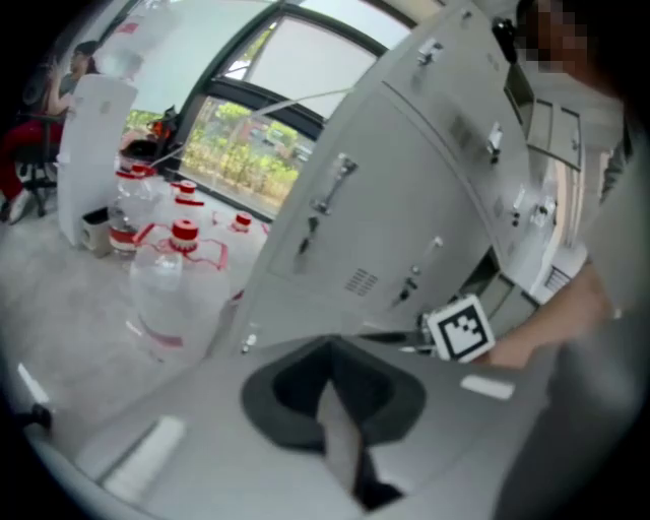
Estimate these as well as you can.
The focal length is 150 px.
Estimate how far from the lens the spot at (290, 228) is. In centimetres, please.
28.1

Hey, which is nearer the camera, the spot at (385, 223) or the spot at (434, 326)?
spot at (434, 326)

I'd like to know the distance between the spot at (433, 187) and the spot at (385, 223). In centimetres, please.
14.3

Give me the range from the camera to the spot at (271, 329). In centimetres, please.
39.4

